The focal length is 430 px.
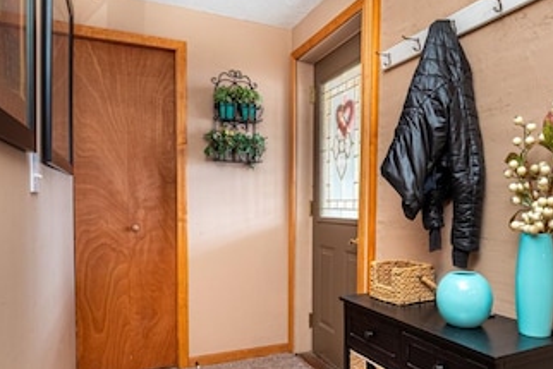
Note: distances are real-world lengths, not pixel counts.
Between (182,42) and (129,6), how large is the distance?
38 centimetres

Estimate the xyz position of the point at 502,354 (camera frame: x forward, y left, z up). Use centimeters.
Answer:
(108, -63, -47)

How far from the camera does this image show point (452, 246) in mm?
1607

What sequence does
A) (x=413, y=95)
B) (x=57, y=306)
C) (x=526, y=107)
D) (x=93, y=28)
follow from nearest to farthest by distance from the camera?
1. (x=526, y=107)
2. (x=413, y=95)
3. (x=57, y=306)
4. (x=93, y=28)

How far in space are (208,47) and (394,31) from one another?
4.79 feet

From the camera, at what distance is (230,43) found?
10.6 feet

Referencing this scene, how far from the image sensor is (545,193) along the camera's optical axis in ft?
4.01

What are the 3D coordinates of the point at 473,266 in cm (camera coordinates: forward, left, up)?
(159, -79, -33)

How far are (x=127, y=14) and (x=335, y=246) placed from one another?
2.04 m

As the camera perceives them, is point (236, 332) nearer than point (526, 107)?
No

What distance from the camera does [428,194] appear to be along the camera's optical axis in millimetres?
1707

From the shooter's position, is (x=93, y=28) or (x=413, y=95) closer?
(x=413, y=95)

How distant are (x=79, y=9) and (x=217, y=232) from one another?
5.38ft

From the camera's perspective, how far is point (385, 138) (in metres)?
2.19

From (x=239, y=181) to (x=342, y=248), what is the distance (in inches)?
36.3

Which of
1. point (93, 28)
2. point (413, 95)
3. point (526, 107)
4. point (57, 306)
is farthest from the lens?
point (93, 28)

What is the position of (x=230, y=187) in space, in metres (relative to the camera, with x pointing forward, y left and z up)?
(3.17, 0.31, -0.04)

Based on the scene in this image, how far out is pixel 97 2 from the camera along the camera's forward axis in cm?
296

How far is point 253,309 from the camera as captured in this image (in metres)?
3.20

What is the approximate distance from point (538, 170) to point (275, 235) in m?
2.24

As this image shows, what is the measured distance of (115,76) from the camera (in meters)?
3.01

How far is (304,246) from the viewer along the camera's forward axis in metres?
3.25
